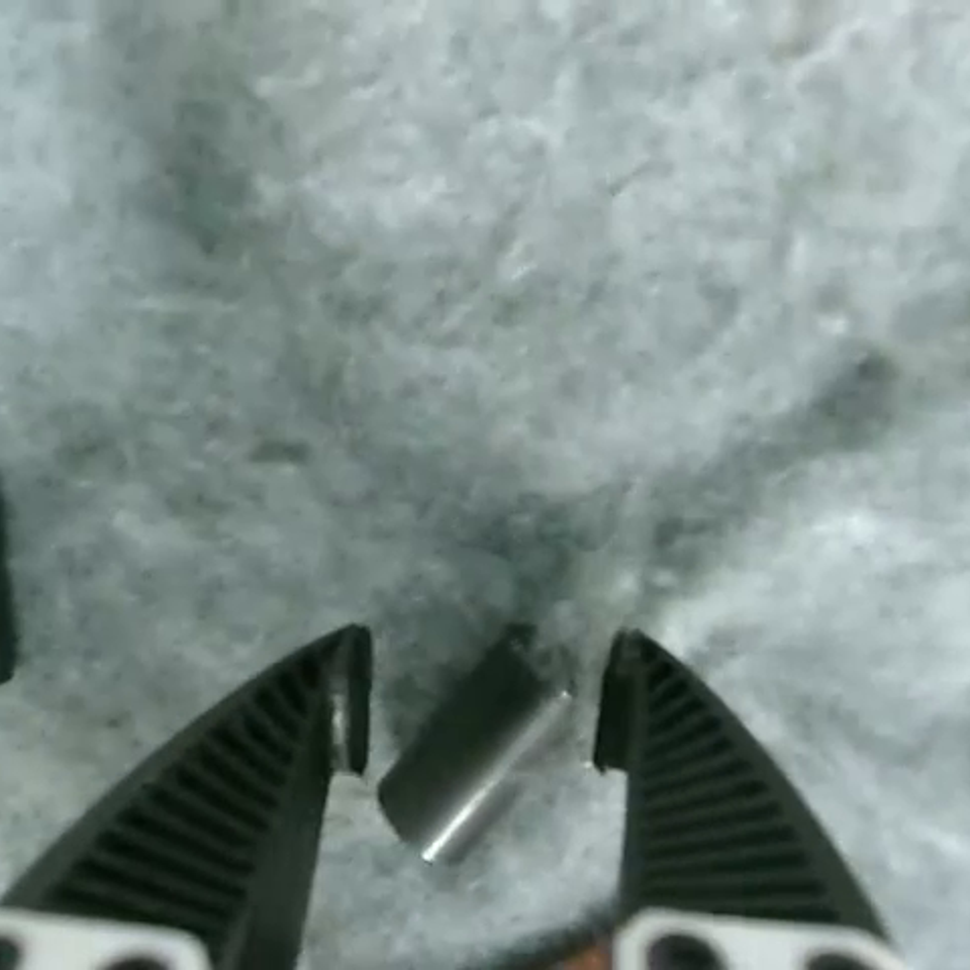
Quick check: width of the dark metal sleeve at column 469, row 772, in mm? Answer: 14mm
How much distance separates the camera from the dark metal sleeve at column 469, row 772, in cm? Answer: 13.1cm
